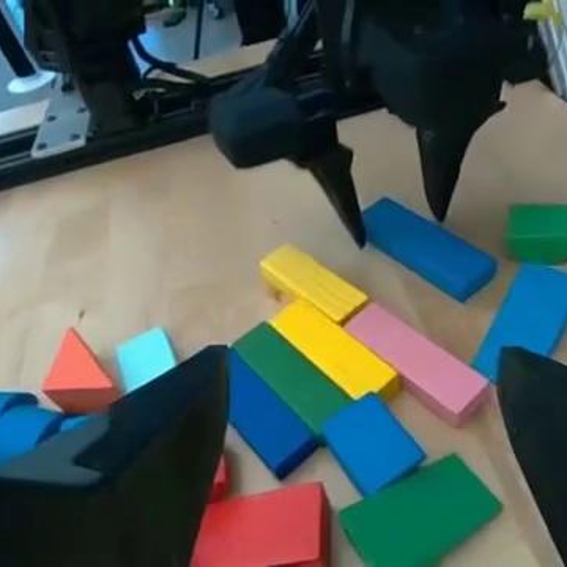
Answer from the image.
I'm wondering how far the short blue block @ (539,304) is from the yellow block @ (339,355). Answer: 10.0 centimeters
How far away does the short blue block @ (539,304) sit from the point where this was shot? Answer: 24.7 centimeters
Give your best guess for how wide the yellow block @ (339,355) is. Answer: 2.4 centimeters
i need the depth for the yellow block @ (339,355) Answer: 25.2 centimeters
